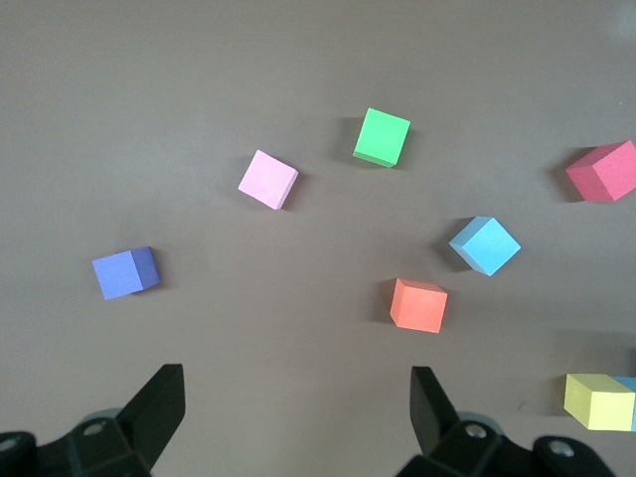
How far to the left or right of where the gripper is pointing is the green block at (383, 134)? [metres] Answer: Probably 0.094 m to the right.
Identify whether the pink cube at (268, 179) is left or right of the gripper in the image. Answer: Left!
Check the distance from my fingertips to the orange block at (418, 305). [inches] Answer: Something like 16.3 in.
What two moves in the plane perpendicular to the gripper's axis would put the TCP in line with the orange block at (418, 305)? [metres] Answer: You'd move 0.149 m to the right and 0.061 m down.
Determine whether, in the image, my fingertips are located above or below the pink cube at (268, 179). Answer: The fingertips appear below the pink cube at (268, 179) in the image.
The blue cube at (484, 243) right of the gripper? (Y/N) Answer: Y
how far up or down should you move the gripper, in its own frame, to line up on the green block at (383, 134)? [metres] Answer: The up/down move of the end effector in its own frame that lines it up with the green block at (383, 134) is 0.177 m up.
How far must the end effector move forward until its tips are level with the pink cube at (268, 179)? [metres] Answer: Looks like 0.384 m.
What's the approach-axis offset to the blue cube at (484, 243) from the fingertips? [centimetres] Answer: About 37.8 cm along the axis.
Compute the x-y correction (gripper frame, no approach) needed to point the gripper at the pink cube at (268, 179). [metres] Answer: Aligning the claw with the pink cube at (268, 179) in the end effector's frame takes 0.063 m to the left and 0.117 m up.
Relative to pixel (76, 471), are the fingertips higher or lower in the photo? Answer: In the photo, the fingertips appear higher than pixel (76, 471).
